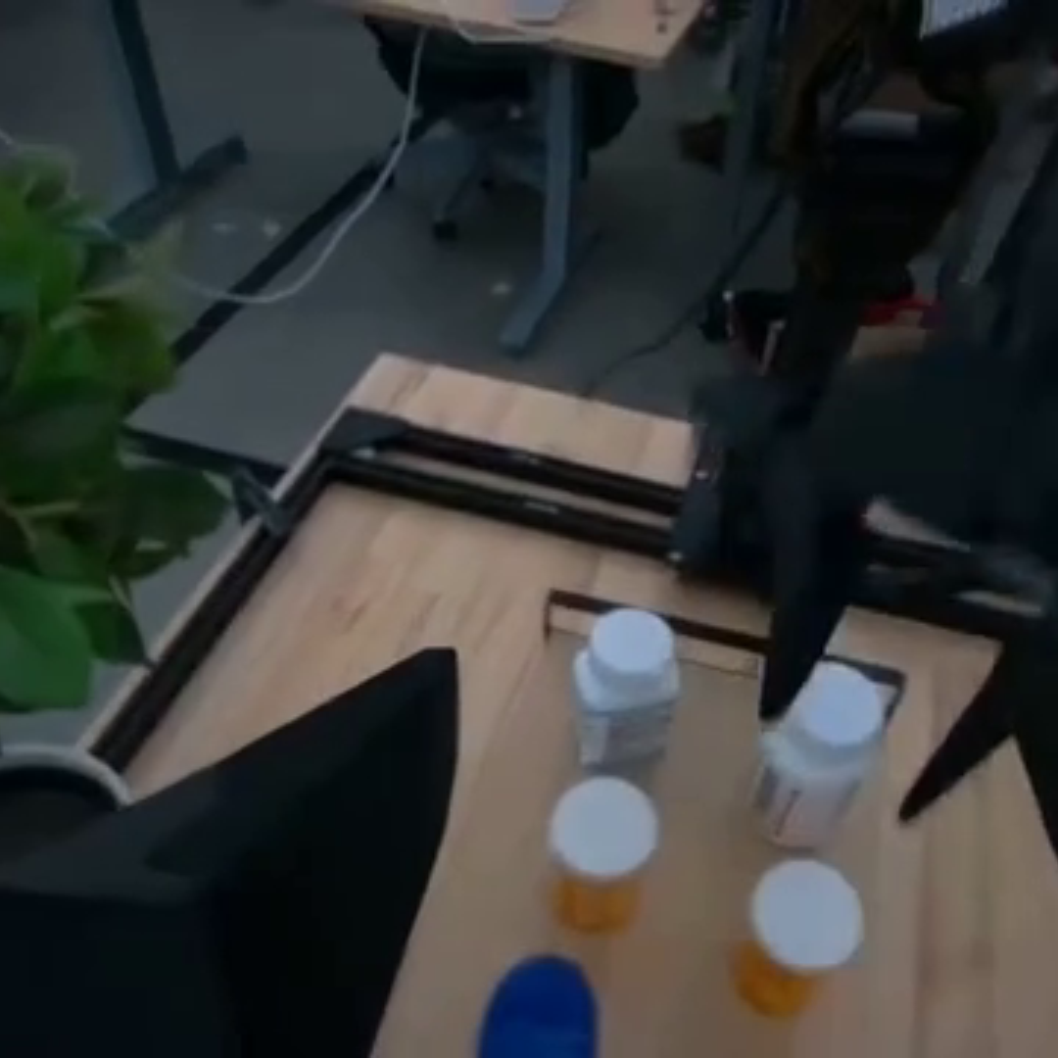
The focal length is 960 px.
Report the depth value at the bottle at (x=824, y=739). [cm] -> around 42 centimeters
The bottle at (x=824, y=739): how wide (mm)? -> around 46 millimeters
